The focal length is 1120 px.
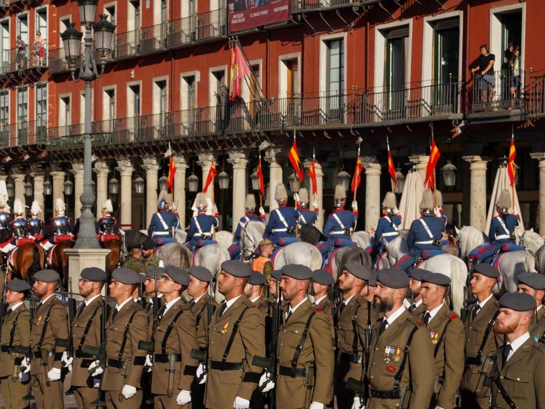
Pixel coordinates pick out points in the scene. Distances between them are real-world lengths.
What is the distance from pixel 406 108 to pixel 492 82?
309 cm

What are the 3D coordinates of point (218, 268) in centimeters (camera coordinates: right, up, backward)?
(-96, -114, -1986)

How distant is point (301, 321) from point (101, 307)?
2.57 metres

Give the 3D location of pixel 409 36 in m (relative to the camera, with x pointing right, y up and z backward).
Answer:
(3.44, 4.22, -28.11)

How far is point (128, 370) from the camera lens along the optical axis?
10.0 m

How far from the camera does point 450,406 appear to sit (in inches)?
318

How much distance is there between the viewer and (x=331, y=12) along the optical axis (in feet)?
99.0

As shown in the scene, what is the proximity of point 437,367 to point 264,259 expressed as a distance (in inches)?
404

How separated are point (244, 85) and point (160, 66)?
223 inches

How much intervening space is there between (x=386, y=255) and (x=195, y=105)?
19363mm

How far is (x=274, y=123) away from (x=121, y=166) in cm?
970

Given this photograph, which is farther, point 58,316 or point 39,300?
point 39,300

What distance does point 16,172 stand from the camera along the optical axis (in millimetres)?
46809

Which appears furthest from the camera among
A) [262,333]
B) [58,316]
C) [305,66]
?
[305,66]

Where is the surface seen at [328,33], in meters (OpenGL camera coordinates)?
(1.52, 4.66, -30.50)

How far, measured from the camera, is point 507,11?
25439 mm

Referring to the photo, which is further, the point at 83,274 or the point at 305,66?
the point at 305,66

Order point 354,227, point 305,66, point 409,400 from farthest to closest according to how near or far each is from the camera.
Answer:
1. point 305,66
2. point 354,227
3. point 409,400

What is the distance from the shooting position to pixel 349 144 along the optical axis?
29.7m

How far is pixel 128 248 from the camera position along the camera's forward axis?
70.6 feet

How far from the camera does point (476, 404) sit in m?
9.23

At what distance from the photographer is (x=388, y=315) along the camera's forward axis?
8219mm

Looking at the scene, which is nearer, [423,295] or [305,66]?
[423,295]
